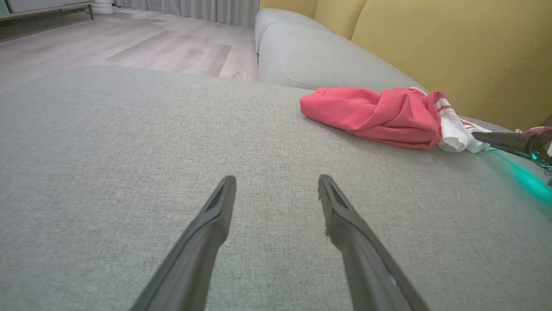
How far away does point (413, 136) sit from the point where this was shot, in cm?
24.7 centimetres.
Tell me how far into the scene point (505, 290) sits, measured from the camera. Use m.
Point (505, 290) sits about 0.155 metres away.
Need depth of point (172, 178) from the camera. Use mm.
That's 174 millimetres.
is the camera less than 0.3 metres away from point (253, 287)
yep
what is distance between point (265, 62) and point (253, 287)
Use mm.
Around 942 millimetres.
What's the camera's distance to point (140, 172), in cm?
About 17.3 centimetres from the camera.
